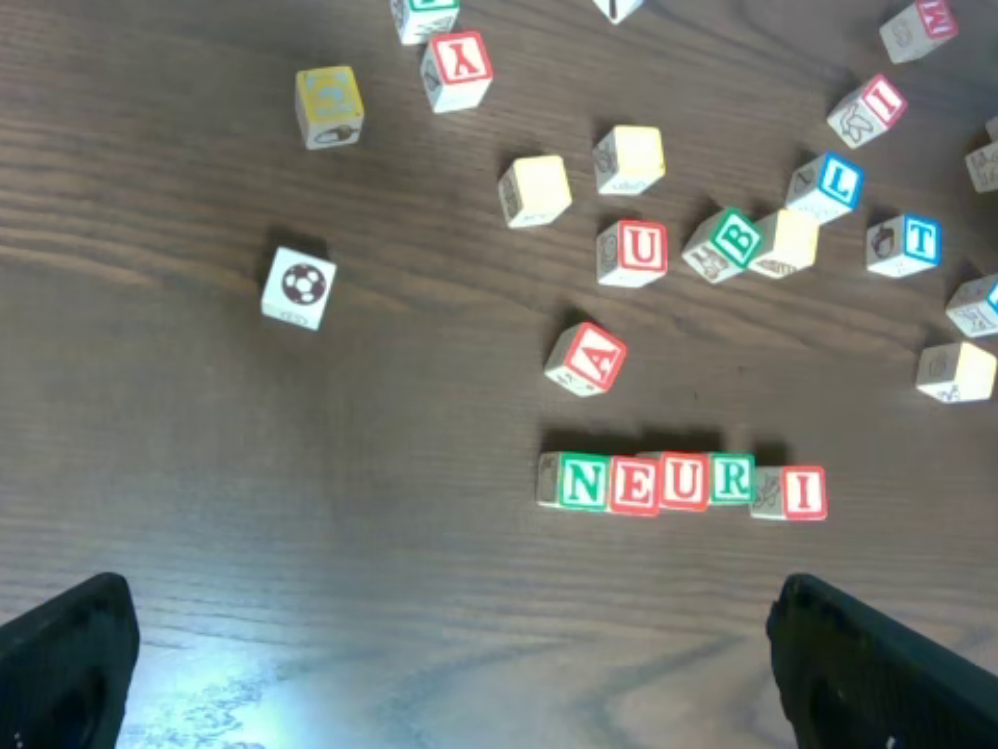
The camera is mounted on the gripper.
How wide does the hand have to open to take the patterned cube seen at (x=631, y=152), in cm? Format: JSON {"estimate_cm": 4}
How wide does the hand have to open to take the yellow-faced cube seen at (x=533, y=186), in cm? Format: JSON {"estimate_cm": 4}
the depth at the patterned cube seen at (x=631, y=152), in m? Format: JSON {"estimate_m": 0.39}
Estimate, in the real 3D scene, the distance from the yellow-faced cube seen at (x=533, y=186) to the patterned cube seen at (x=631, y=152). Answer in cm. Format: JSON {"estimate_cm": 7}
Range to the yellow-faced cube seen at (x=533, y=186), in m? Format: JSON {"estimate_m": 0.37}
